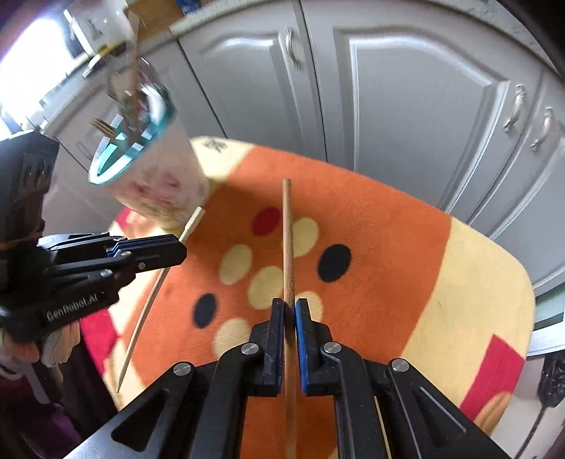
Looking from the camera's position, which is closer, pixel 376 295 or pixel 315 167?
pixel 376 295

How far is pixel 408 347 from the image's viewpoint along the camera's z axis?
139 mm

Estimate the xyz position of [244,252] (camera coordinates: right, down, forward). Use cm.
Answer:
(-3.9, 0.1, 20.8)

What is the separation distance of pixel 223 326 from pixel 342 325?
0.10 m

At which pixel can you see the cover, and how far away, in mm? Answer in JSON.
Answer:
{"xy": [388, 247], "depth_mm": 178}

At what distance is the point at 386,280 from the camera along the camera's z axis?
0.17 meters

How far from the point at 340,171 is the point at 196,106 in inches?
26.93

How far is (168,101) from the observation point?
15.0cm

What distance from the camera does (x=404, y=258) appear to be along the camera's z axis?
0.17m

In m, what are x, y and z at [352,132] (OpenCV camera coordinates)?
(0.166, -0.289, 0.459)

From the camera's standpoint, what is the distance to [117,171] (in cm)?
14.0

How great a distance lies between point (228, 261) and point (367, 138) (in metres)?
0.45

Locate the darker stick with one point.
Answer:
[288,247]

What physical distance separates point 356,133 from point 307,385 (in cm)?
53.6

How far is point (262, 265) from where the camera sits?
0.649 feet

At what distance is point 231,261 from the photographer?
20.7 centimetres

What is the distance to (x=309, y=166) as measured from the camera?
239mm

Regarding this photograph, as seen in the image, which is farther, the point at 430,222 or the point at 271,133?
the point at 271,133

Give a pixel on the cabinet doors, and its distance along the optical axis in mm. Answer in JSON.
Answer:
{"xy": [406, 106], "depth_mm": 306}
